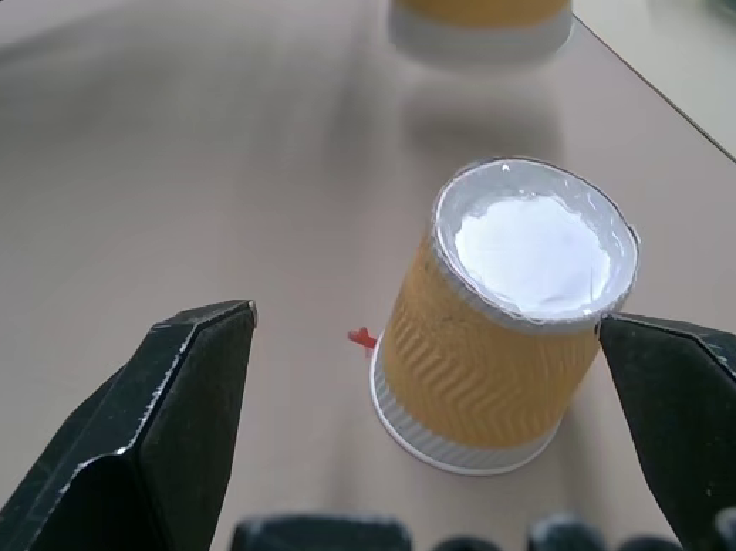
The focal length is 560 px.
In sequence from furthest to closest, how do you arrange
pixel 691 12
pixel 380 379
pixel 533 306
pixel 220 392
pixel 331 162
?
pixel 691 12, pixel 331 162, pixel 380 379, pixel 533 306, pixel 220 392

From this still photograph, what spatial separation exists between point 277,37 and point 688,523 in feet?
1.048

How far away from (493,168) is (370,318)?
0.081 metres

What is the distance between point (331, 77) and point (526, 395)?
0.223 meters

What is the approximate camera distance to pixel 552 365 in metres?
0.140

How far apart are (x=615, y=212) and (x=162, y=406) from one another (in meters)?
0.128

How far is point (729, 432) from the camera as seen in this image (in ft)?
0.215

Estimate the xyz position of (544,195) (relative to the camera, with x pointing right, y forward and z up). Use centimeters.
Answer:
(4.9, 15.3, 2.2)

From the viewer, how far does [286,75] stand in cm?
30.7

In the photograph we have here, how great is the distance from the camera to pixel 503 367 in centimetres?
14.1

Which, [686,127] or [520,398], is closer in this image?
[520,398]

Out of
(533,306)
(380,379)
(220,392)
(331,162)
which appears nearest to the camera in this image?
(220,392)

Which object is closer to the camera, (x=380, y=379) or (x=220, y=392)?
(x=220, y=392)

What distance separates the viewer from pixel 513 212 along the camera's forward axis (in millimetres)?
148

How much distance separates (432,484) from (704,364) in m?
0.122

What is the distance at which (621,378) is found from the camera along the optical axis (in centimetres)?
9.4

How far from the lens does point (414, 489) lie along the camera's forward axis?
0.575ft

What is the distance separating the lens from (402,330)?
164 millimetres

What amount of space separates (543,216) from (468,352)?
0.042 m

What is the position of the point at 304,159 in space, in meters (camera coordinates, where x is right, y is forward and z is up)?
(-0.030, 0.269, 0.055)

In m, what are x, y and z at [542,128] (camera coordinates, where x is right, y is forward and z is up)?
(0.093, 0.297, 0.078)

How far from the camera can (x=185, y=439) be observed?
2.66 inches

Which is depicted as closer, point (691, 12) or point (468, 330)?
point (468, 330)
